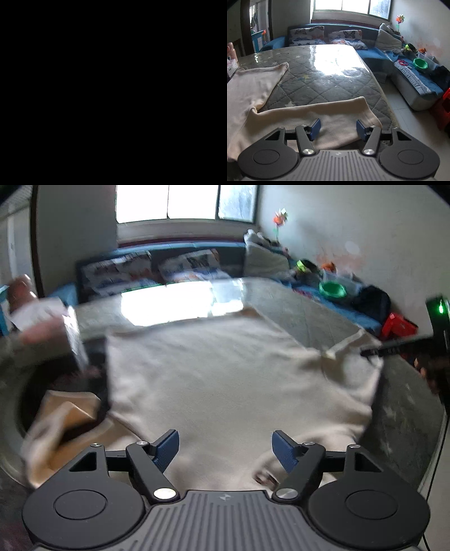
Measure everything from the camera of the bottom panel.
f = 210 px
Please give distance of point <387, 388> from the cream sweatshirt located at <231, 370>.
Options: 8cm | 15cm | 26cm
26cm
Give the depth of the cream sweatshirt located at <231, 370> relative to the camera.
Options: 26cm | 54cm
26cm
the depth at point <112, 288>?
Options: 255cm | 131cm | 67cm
131cm
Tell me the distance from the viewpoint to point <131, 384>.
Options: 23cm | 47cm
23cm
